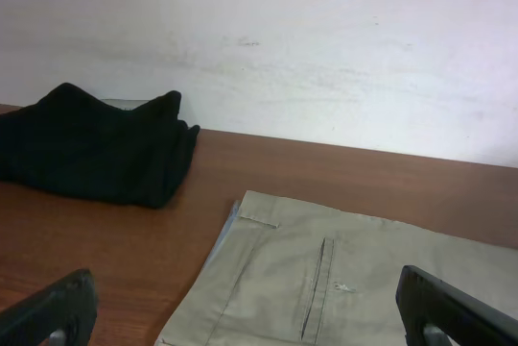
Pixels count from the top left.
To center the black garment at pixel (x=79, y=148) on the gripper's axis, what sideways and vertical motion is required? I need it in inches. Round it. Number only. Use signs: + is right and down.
-10, +4
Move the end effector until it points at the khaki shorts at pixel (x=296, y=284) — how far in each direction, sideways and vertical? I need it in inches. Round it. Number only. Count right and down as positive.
+2, +7
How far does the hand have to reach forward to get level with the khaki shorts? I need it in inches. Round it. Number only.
6
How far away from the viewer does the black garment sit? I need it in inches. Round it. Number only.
18
